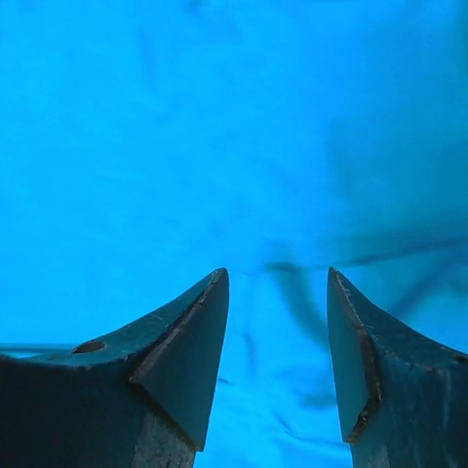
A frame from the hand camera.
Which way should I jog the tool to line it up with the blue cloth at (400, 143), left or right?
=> Should be right.
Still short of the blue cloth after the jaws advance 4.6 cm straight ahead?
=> yes
